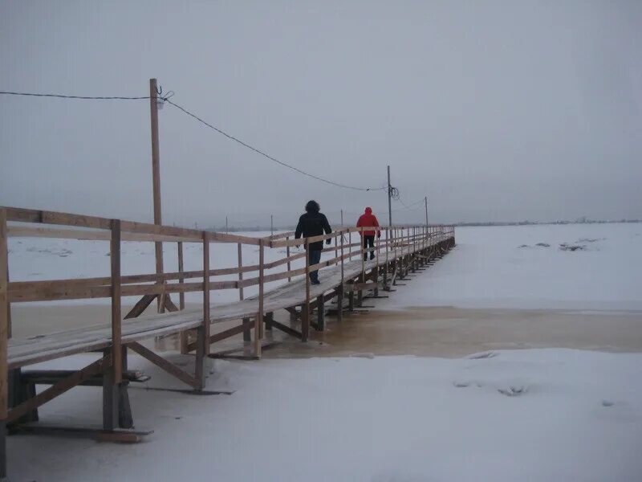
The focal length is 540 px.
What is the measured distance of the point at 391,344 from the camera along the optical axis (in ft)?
26.1

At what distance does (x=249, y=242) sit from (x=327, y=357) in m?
1.79

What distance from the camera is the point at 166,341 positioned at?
8602 mm

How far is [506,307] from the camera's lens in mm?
11430

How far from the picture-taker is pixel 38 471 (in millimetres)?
3527

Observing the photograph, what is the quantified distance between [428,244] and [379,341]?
16178mm

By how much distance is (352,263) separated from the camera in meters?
14.1

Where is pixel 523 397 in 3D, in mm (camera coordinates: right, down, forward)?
(1769, 1363, 4727)

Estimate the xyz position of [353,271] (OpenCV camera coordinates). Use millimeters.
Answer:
(702, 650, 11688)

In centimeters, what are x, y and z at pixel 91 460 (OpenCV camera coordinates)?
(-155, 149, 367)

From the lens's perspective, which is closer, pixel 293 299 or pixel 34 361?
pixel 34 361

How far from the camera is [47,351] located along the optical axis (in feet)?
11.7

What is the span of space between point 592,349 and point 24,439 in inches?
264

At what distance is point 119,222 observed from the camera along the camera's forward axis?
4.05m

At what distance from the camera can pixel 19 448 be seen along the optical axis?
3.84m

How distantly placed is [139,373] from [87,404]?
1122 millimetres

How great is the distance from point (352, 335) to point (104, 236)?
4745 mm

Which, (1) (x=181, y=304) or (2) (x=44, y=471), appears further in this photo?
(1) (x=181, y=304)

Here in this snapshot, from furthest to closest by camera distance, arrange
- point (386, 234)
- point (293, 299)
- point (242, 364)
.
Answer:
point (386, 234) → point (293, 299) → point (242, 364)

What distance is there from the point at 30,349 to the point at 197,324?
1785 millimetres

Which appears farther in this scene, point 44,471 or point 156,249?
point 156,249

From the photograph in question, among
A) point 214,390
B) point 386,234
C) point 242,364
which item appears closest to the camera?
point 214,390

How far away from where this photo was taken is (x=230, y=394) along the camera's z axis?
5102mm
